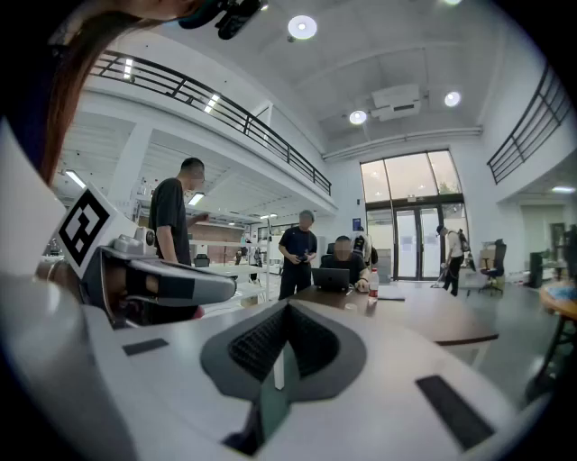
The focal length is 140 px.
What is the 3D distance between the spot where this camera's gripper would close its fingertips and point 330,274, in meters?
1.03

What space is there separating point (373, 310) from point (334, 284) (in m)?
0.42

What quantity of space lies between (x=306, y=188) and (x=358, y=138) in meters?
3.40

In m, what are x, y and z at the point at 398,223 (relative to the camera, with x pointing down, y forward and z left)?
(-0.329, 3.752, -3.554)

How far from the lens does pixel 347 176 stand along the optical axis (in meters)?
4.65

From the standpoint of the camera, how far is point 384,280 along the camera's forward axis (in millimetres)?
3638

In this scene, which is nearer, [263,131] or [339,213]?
[263,131]

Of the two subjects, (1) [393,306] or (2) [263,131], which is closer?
(1) [393,306]

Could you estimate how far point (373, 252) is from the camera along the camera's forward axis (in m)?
3.51

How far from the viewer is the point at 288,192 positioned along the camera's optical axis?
303.2 cm

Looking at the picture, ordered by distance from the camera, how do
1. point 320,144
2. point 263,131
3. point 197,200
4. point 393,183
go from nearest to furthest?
point 263,131, point 197,200, point 393,183, point 320,144

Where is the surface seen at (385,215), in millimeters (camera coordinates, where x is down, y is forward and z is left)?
(-610, 4007, -3196)

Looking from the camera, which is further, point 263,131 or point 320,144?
point 320,144

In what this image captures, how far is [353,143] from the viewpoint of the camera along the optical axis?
428.3cm

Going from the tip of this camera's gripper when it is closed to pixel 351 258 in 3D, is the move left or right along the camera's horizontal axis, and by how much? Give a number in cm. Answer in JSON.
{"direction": "right", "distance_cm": 67.2}

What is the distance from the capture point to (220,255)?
20.636ft

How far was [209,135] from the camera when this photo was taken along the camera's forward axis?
147.6cm

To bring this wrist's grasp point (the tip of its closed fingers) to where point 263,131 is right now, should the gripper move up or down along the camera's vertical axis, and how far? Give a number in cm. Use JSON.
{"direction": "up", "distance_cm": 235.1}

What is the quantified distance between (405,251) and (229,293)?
508.2 cm

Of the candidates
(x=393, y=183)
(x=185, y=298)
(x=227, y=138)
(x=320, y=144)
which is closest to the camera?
(x=185, y=298)

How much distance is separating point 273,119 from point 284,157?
1176 millimetres

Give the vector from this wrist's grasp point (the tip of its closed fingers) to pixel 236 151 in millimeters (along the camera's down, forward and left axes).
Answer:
(-1329, 1738, 823)

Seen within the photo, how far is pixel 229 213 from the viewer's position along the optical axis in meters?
1.86

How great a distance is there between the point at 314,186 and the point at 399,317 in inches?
131.49

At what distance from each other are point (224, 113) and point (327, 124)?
386.2 cm

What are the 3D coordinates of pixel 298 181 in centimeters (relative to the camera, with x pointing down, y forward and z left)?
(-120.1, 299.4, -20.0)

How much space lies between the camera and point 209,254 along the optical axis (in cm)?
591.4
